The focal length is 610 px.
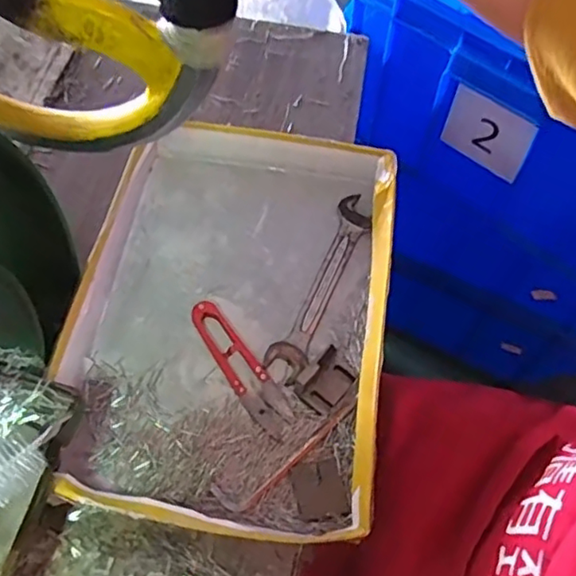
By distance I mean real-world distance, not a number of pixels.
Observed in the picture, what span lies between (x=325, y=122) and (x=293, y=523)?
1.168 ft

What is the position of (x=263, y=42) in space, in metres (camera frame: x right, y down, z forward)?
(-0.025, -0.249, 0.619)

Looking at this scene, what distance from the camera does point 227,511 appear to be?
391mm

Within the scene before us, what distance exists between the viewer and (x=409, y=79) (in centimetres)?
67.6

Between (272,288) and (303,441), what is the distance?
0.124 meters

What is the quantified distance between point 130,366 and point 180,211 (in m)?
0.138

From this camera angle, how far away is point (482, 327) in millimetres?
1070

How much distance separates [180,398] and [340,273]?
0.158 meters

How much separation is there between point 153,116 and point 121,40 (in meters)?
0.049

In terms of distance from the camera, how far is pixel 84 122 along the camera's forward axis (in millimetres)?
389

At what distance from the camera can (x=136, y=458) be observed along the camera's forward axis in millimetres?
406

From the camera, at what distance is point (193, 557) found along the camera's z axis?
38.3 centimetres

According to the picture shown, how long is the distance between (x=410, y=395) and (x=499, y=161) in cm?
30.8

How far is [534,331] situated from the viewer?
1009 millimetres

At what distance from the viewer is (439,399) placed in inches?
21.01

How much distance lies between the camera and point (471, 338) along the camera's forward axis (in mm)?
1108

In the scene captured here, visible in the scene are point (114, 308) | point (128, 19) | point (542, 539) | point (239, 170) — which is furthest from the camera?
point (239, 170)

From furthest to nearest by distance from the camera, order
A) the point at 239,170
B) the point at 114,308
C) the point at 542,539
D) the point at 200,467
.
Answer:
the point at 239,170
the point at 114,308
the point at 200,467
the point at 542,539

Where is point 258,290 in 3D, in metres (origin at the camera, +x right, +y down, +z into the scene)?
(-0.023, 0.002, 0.476)

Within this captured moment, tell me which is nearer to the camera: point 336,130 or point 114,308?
point 114,308

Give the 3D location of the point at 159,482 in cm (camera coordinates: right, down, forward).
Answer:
(-8.4, 12.7, 39.7)

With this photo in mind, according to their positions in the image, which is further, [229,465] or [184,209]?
[184,209]

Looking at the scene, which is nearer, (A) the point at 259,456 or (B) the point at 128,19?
(B) the point at 128,19
